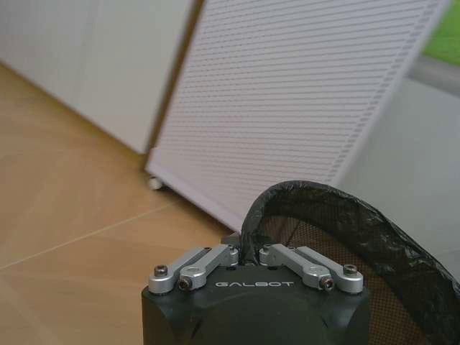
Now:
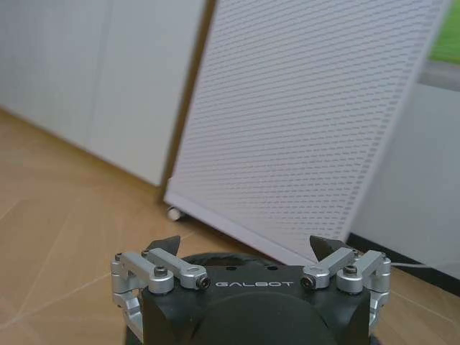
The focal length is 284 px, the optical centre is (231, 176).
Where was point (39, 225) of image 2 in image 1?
[20, 182]
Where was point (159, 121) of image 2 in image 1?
[149, 89]
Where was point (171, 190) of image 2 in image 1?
[153, 160]
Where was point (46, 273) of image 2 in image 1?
[23, 231]
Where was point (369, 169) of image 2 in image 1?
[341, 166]
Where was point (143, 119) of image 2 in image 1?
[132, 86]
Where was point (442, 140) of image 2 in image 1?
[423, 141]
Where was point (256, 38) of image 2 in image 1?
[252, 18]
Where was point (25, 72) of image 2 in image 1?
[12, 17]
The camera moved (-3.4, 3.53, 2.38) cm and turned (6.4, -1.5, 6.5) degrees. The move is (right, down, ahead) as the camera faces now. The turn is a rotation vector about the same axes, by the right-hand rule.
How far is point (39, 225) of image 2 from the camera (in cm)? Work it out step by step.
In image 1: (20, 182)
Lens distortion: small
Without the rotation = (20, 182) rotated by (-6.4, 1.5, -6.5) degrees = (32, 237)
Disparity in y = 237 - 225 = 12 px
Pixels from centre = 237 - 176 = 61 px
Depth = (focal length · move down - pixels from centre · move ahead) / disparity = (284 · 3.53 - 61 · 2.38) / 12 = (1002.52 - 145.18) / 12 = 857.34 / 12 = 71.4 cm
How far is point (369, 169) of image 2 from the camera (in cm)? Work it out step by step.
In image 1: (341, 166)
Lens distortion: small
Without the rotation = (341, 166) rotated by (-6.4, 1.5, -6.5) degrees = (350, 185)
Disparity in x = 350 - 369 = -19 px
Pixels from centre = 350 - 231 = 119 px
Depth = (focal length · move right - pixels from centre · move ahead) / disparity = (284 · (-3.4) - 119 · 2.38) / (-19) = (-965.6 - 283.22) / (-19) = -1248.82 / (-19) = 65.7 cm
